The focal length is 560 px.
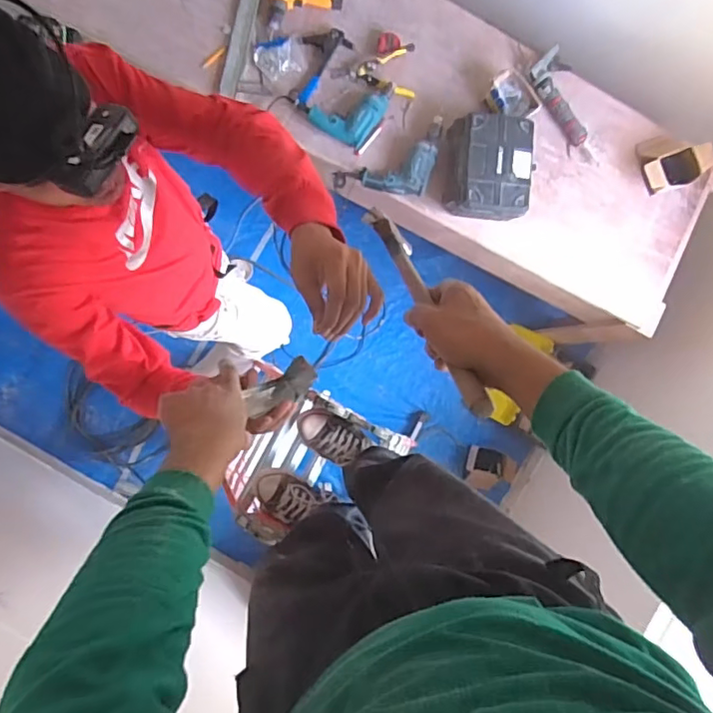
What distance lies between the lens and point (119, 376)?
2.972 feet

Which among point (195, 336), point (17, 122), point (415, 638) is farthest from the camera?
point (195, 336)

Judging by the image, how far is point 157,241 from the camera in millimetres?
975

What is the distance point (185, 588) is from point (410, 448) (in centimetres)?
182.4

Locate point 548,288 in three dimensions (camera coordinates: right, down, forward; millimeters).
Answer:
(598, -213, 1739)

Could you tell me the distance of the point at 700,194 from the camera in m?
1.646

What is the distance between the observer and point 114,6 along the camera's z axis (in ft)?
4.838

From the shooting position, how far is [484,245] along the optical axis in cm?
166.0

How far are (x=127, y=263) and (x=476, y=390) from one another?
668mm

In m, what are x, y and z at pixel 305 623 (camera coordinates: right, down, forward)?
(-0.053, 0.277, 0.579)

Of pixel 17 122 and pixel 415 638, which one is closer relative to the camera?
pixel 415 638

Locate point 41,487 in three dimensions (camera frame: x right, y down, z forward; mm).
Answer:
(-1085, 452, 1924)

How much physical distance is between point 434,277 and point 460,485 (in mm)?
1604

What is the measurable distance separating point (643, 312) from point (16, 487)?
2.100m

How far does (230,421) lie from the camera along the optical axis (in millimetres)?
584

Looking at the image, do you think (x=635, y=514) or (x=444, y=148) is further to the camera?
(x=444, y=148)

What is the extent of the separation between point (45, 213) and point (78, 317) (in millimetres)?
156

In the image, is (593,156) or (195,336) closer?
(195,336)

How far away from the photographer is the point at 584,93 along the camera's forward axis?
1.618m

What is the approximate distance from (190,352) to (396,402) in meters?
0.823

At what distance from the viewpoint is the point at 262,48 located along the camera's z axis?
4.831 ft

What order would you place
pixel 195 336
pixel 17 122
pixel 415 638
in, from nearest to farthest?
pixel 415 638 < pixel 17 122 < pixel 195 336

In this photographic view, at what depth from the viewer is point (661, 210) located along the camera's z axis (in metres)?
1.652
